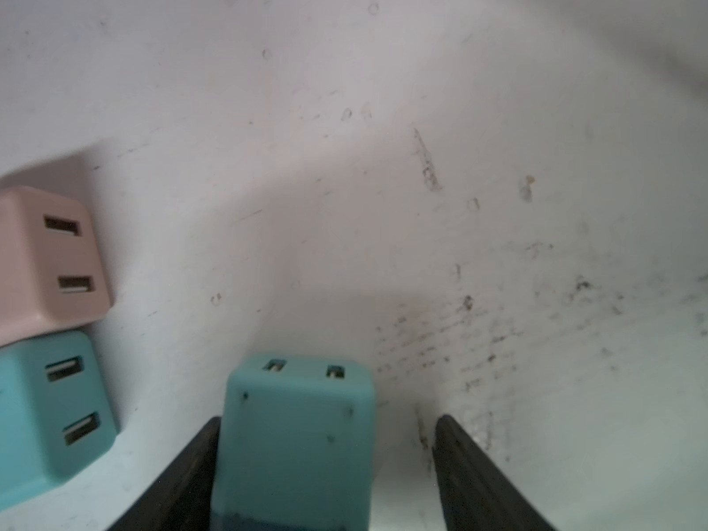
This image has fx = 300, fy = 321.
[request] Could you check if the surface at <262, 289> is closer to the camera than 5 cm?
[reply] No
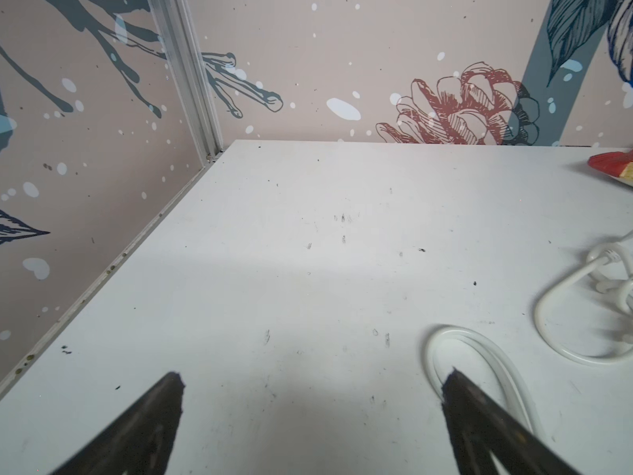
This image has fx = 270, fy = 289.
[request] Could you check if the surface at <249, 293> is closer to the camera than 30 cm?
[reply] Yes
